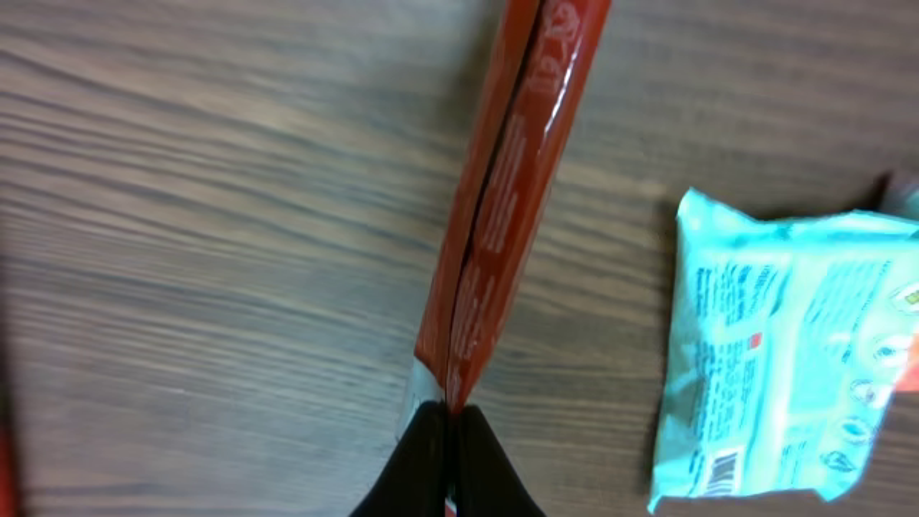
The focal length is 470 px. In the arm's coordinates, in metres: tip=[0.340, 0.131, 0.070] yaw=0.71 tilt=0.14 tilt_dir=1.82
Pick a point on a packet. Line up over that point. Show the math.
Packet: pixel (796, 318)
Where the gripper would land: (442, 289)
Gap right in the picture ≈ 0.112 m
Gap up in the picture ≈ 0.000 m
Picture right, in the arm's axes = (cos(yaw), sin(yaw)) = (cos(0.71), sin(0.71)) = (0.758, 0.652)
Picture up, in the arm's axes = (-sin(yaw), cos(yaw)) = (-0.652, 0.758)
Move = gap right × picture right + gap up × picture up = 0.112 × (0.758, 0.652) + 0.000 × (-0.652, 0.758) = (0.085, 0.073) m
Target = tip + move = (0.340, 0.131) + (0.085, 0.073) = (0.425, 0.204) m
Distance to move = √(0.085² + 0.073²) = 0.112 m
Lined up before the move (within 0.02 m)? 0.112 ≥ 0.02, so no
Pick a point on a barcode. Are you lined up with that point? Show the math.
Barcode: pixel (722, 468)
Where the gripper would land: (442, 289)
Gap right in the picture ≈ 0.099 m
Gap up in the picture ≈ -0.058 m
Picture right, in the arm's axes = (cos(yaw), sin(yaw)) = (cos(0.71), sin(0.71)) = (0.758, 0.652)
Picture up, in the arm's axes = (-sin(yaw), cos(yaw)) = (-0.652, 0.758)
Move = gap right × picture right + gap up × picture up = 0.099 × (0.758, 0.652) + (-0.058) × (-0.652, 0.758) = (0.113, 0.021) m
Target = tip + move = (0.340, 0.131) + (0.113, 0.021) = (0.453, 0.152) m
Distance to move = √(0.113² + 0.021²) = 0.115 m
Lined up (within 0.02 m)? 0.115 ≥ 0.02, so no
